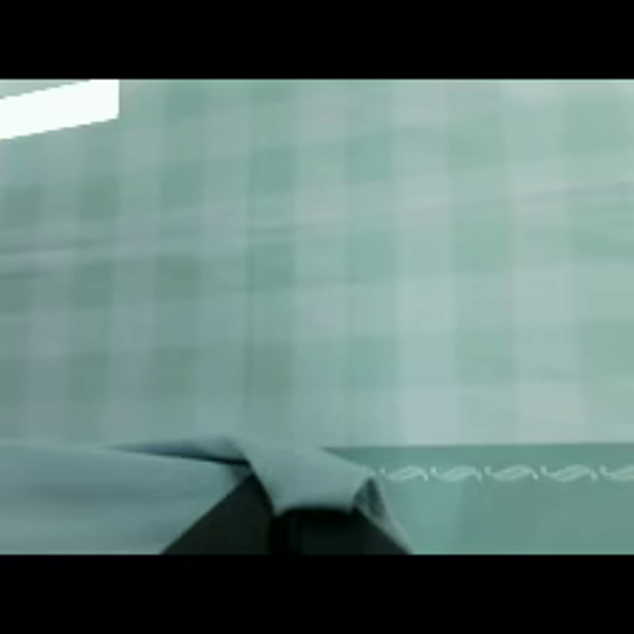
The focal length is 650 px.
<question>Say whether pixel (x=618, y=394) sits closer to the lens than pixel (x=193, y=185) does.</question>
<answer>Yes</answer>
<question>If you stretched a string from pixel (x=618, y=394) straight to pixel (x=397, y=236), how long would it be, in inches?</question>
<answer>7.6 in</answer>
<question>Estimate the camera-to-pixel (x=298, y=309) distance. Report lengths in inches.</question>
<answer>20.4 in</answer>
